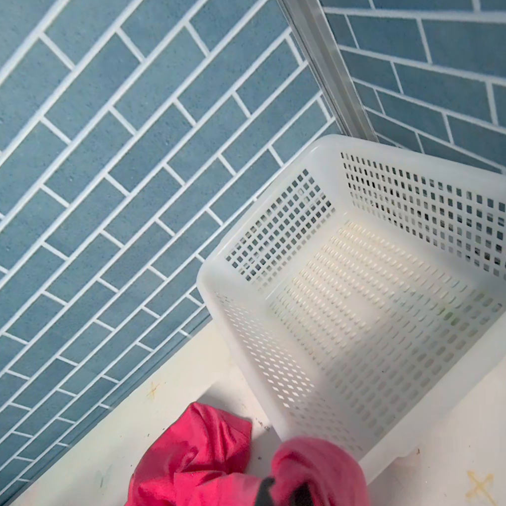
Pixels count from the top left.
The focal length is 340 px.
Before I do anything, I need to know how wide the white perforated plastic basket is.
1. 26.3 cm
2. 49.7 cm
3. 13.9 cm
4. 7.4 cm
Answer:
1.
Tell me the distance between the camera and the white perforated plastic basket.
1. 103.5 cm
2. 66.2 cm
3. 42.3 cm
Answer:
3.
